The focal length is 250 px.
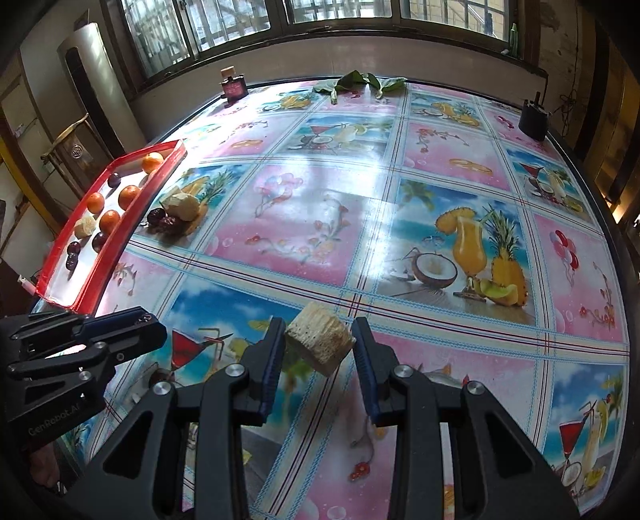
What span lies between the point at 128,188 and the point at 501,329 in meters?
0.419

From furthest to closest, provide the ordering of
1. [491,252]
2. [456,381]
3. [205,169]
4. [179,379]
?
[205,169] → [491,252] → [179,379] → [456,381]

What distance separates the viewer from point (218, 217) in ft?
0.728

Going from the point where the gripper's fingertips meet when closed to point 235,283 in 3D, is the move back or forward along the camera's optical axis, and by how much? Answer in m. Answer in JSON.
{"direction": "forward", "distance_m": 0.046}

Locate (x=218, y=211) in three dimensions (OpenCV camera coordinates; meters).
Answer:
(-0.098, -0.052, 0.227)

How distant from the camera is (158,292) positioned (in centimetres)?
18.3

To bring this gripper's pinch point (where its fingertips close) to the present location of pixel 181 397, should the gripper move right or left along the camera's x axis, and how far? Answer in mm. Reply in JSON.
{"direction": "left", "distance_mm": 47}

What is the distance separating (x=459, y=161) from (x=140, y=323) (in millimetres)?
326

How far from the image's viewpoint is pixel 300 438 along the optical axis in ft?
0.363

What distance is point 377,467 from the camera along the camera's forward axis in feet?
0.310

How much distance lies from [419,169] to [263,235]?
168 millimetres

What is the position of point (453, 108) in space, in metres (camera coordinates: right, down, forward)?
(0.238, -0.272, 0.318)

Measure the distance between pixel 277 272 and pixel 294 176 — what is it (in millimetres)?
114

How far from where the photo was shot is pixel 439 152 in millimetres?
239

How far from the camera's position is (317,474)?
0.096 m

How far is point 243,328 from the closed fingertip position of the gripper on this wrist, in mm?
56

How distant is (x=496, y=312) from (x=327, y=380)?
0.393ft

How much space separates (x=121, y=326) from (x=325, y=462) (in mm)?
147

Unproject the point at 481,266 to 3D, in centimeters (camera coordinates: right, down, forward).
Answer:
(12.2, 0.2, 15.3)

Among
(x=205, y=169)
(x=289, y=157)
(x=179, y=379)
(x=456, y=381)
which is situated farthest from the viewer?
(x=205, y=169)

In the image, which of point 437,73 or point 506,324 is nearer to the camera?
point 506,324

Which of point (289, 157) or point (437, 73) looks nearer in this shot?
point (289, 157)

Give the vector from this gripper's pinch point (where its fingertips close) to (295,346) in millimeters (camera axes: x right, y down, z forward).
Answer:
(-11, 1, -23)

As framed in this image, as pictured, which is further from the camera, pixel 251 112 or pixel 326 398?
pixel 251 112

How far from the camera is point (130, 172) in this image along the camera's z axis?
33.7 centimetres

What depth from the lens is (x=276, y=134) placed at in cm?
30.9

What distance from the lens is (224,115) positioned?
1.373ft
